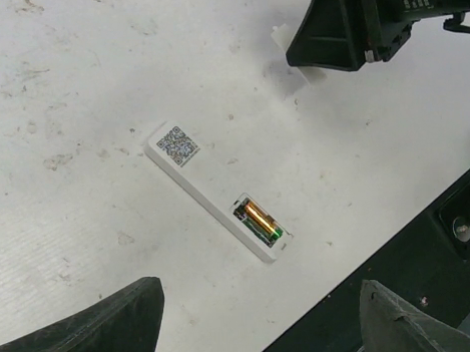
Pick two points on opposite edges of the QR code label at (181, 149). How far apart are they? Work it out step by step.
True size ≈ 2.8 cm
Endpoints: (166, 135), (191, 158)
Size in pixels = √((191 − 166)² + (158 − 135)²) = 34 px
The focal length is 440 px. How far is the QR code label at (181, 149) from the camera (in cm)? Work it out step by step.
Depth = focal length × true size ÷ size in pixels = 440 × 2.8 ÷ 34 = 36.2 cm
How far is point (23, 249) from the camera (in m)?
0.320
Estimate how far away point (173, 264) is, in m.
0.366
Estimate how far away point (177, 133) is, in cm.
36.6
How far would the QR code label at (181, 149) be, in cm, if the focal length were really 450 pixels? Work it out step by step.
Depth = focal length × true size ÷ size in pixels = 450 × 2.8 ÷ 34 = 37.1 cm
